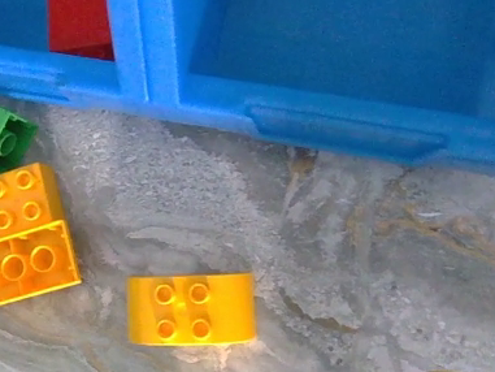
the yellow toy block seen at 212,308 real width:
3.1 centimetres
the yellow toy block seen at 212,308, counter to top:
2.3 centimetres
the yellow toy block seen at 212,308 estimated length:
5.9 centimetres
